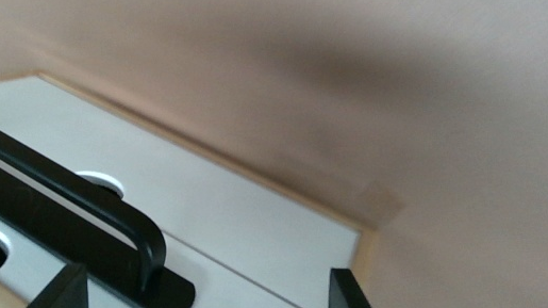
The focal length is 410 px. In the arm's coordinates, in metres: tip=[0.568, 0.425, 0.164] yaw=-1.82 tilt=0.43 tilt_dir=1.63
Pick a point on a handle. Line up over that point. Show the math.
Handle: pixel (116, 213)
Going straight down, the gripper lands at: (310, 155)
Offset right in the image: about -0.062 m
Offset up in the image: about 0.006 m, after correcting for the viewing angle (in raw pixels, the point is below the landing spot)
Image right, in the arm's axes = (cos(yaw), sin(yaw)) = (cos(-1.82), sin(-1.82)) = (-0.247, -0.969)
Image up, in the arm's axes = (-sin(yaw), cos(yaw)) = (0.969, -0.247)
Move = offset right * image right + offset up * image up = -0.062 * (-0.247, -0.969) + 0.006 * (0.969, -0.247) = (0.021, 0.059) m
New position = tip + move = (0.568, 0.425) + (0.021, 0.059) = (0.589, 0.484) m
Length of the move = sqrt(0.021^2 + 0.059^2) = 0.063 m
Lined up before moving (within 0.02 m)? 0.063 >= 0.02, so no
